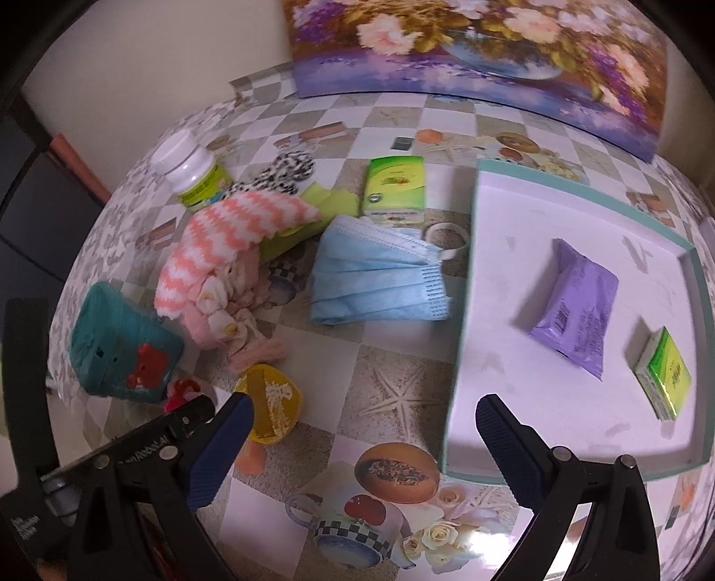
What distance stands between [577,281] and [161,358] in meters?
0.326

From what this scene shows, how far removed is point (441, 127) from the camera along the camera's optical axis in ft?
0.837

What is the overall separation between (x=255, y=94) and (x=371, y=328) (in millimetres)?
530

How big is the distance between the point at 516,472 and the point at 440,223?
187mm

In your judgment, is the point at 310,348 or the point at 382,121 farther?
the point at 382,121

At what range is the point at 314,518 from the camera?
5.71 inches

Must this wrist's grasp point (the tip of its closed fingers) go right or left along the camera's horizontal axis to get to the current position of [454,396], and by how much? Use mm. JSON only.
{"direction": "right", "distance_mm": 48}

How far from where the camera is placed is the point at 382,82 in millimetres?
295

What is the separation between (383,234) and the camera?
18.9 cm

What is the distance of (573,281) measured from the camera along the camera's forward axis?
14.7cm

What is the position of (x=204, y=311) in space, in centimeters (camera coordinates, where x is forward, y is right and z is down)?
(15.7, -10.2, -0.2)

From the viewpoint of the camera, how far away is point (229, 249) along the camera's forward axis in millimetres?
157

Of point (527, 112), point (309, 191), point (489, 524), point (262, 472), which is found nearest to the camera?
point (489, 524)

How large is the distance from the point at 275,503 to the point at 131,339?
15.7 centimetres

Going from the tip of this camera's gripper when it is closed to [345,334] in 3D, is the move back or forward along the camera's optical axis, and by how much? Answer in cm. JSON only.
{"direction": "forward", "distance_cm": 5.9}

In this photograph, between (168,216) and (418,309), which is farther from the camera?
(168,216)

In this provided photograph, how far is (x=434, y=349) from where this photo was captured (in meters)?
0.174

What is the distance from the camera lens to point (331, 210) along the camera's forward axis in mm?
212

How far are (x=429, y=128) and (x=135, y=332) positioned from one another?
350mm

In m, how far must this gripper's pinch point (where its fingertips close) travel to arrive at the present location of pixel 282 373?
0.066

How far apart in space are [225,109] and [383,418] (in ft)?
2.084

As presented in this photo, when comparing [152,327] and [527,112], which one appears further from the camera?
[527,112]

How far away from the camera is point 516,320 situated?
6.58 inches

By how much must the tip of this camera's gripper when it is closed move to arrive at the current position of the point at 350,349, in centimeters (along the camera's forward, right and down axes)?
(5.5, -0.9, -1.3)

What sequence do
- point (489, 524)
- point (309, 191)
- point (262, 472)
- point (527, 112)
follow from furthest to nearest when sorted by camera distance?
1. point (527, 112)
2. point (309, 191)
3. point (262, 472)
4. point (489, 524)

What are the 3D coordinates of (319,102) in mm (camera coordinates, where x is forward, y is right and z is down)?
(327, -67, -328)

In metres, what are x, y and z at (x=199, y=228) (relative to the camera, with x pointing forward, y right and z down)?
(0.184, -0.131, -0.069)
